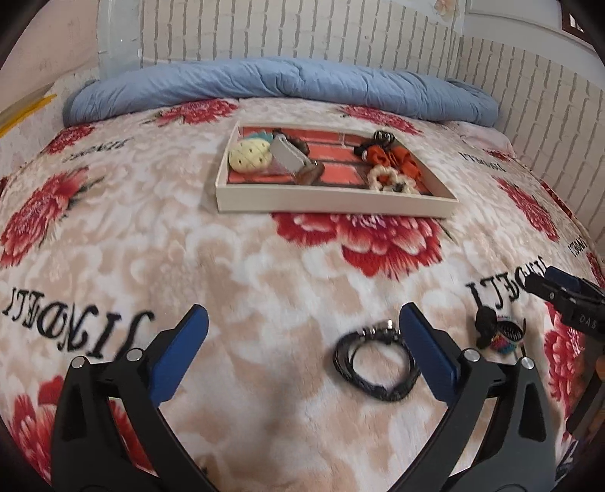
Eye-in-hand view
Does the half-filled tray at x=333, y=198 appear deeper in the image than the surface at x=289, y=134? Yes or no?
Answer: no
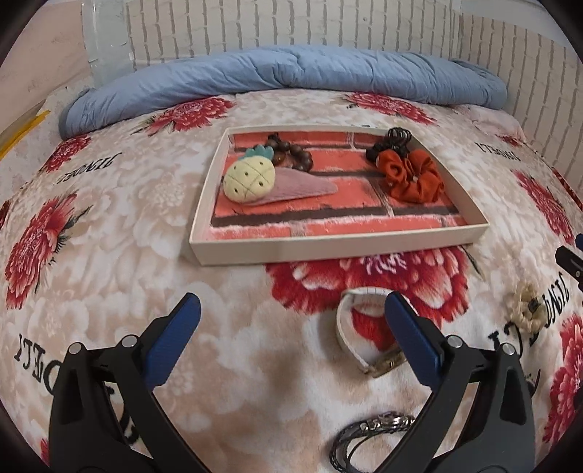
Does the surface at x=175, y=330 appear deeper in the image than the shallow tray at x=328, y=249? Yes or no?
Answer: no
